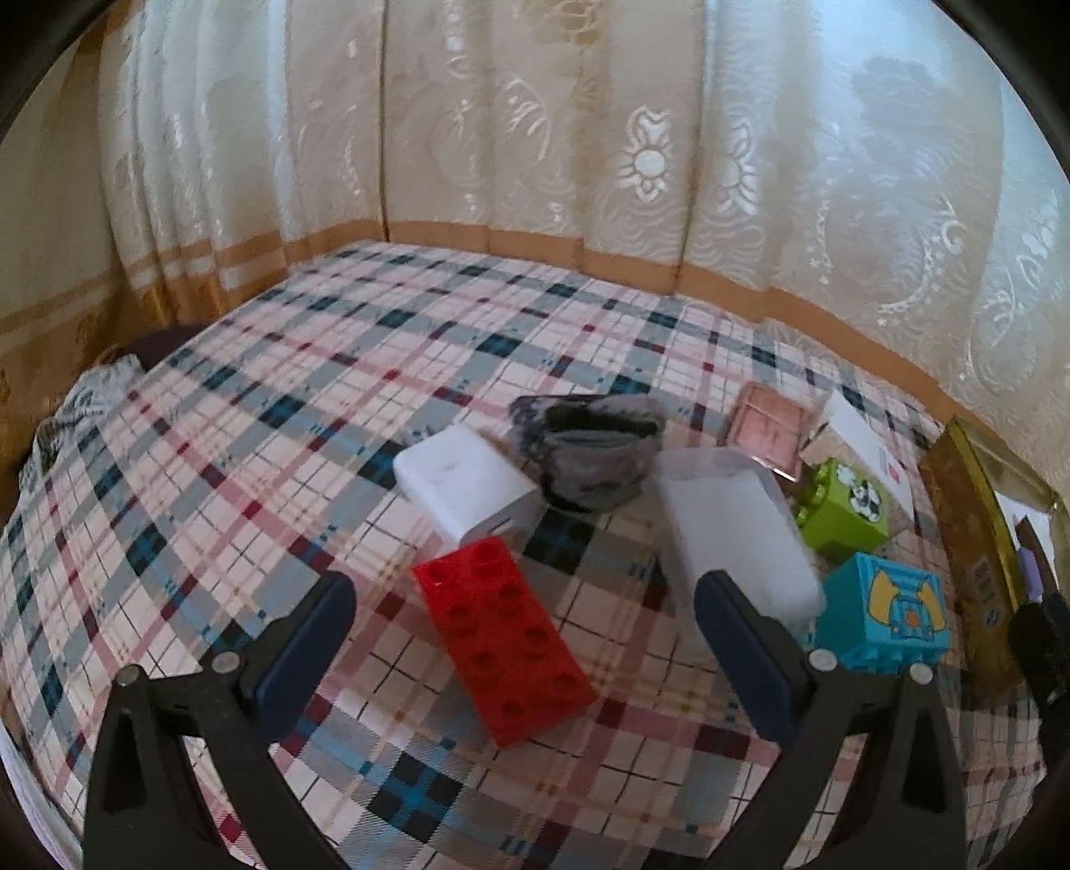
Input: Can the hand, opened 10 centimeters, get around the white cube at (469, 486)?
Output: yes
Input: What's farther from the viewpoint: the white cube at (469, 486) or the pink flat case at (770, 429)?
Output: Farther: the pink flat case
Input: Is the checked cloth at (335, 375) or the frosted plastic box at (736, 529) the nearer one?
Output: The frosted plastic box, it seems.
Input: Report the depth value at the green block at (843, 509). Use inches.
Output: About 5.2 inches from the camera.
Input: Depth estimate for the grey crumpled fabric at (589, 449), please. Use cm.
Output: 14.9 centimeters or so.
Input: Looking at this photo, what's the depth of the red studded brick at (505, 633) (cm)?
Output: 10.9 centimeters.
